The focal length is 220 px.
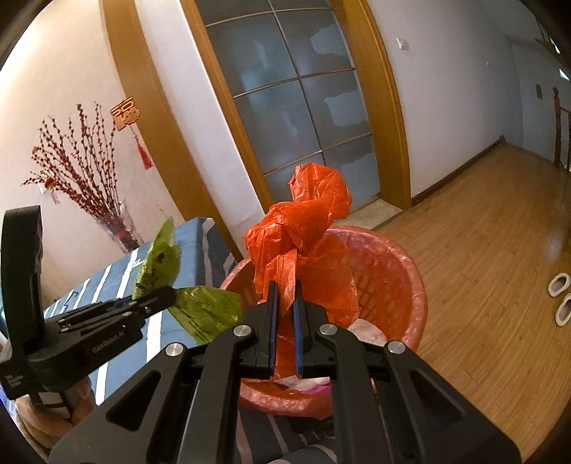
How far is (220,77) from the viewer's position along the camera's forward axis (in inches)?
28.69

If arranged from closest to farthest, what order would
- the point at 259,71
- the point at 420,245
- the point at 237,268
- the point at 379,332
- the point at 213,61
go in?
the point at 379,332 → the point at 237,268 → the point at 213,61 → the point at 259,71 → the point at 420,245

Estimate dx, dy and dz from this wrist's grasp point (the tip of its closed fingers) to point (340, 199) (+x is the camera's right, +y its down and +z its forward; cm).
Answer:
(3.8, -5.9, 2.1)

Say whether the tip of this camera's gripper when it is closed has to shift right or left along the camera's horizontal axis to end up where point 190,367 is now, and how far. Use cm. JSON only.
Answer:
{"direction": "left", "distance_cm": 3.3}

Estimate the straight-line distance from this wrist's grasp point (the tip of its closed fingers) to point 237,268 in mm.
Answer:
235

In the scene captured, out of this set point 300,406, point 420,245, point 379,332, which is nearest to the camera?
point 300,406

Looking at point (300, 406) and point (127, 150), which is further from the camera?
point (127, 150)

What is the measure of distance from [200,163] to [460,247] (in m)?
1.505

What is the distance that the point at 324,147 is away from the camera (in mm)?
1373

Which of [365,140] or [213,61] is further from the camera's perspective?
[365,140]

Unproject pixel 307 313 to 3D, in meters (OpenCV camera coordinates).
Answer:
(0.009, 0.034, 0.087)

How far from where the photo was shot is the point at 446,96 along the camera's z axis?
119.4 centimetres

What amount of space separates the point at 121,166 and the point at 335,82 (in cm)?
133.3

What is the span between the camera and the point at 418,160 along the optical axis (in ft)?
4.423

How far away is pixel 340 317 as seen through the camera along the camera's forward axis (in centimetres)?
12.9

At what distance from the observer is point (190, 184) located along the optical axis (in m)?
0.887

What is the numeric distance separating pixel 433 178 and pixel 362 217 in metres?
0.730

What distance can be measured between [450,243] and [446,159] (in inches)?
35.32

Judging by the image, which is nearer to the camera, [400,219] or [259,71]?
[259,71]

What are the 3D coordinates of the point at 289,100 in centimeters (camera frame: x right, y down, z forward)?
(2.6, -79.4, 115.9)

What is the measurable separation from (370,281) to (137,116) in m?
0.570

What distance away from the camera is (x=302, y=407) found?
151 mm

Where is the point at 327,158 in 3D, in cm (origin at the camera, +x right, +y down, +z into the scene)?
(28.7, -49.6, 141.5)

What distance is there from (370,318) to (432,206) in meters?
1.466

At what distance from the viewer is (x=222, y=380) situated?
48 mm

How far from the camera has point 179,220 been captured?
3.126 feet

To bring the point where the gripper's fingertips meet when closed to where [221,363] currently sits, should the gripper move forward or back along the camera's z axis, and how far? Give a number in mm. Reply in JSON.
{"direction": "back", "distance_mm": 74}
